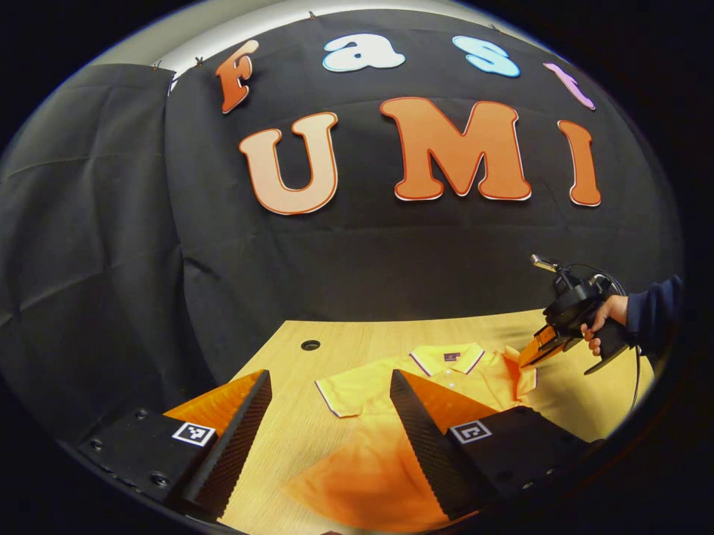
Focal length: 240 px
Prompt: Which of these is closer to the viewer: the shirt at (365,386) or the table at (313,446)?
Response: the table

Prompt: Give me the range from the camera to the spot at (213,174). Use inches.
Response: ~22.4 inches

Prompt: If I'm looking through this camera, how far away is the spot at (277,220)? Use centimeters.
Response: ~64.5 centimeters

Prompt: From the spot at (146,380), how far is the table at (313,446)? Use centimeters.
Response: ~55.6 centimeters

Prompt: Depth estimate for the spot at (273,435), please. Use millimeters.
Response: ~298 millimeters

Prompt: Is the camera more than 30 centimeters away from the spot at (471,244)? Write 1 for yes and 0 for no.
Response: 1

